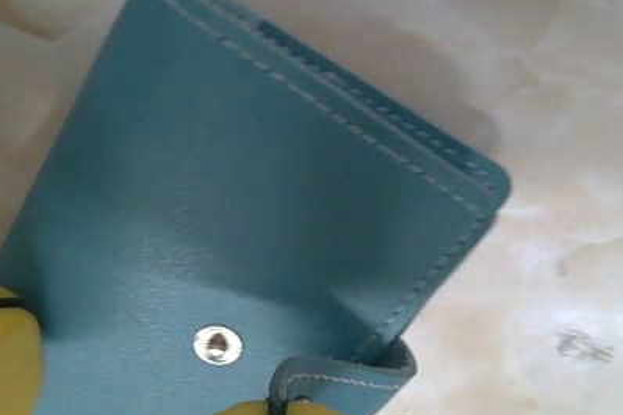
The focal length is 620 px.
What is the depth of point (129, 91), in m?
0.106
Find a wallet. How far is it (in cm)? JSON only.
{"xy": [238, 216], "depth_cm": 11.0}
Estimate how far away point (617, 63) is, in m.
0.121
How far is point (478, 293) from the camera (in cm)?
14.2
